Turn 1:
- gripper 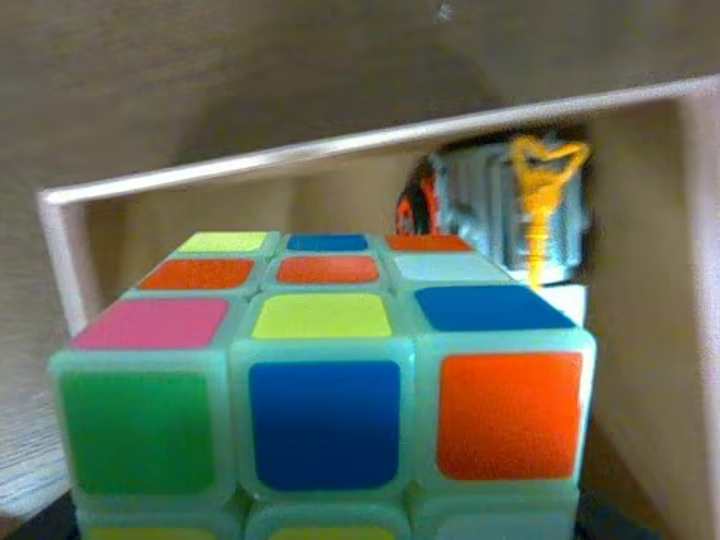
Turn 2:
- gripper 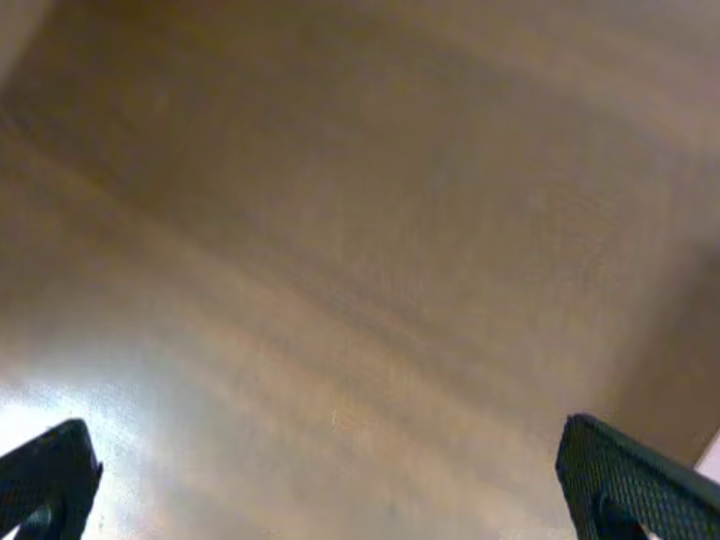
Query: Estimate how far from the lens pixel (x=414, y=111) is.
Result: approximately 442 mm
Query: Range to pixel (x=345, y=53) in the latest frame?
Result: approximately 457 mm
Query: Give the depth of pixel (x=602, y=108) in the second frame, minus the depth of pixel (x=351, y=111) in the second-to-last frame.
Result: 193 mm
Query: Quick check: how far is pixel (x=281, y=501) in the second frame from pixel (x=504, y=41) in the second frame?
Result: approximately 448 mm
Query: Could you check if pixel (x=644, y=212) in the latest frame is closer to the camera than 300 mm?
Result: no
